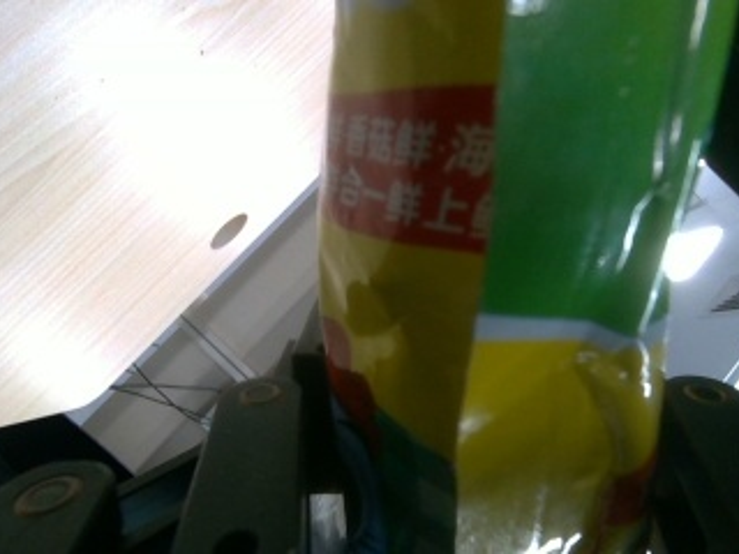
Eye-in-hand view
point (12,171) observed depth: 10.2 in.
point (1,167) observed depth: 9.9 in.
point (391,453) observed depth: 2.6 in.
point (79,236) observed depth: 13.6 in.
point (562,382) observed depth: 2.3 in.
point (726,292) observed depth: 96.9 in.
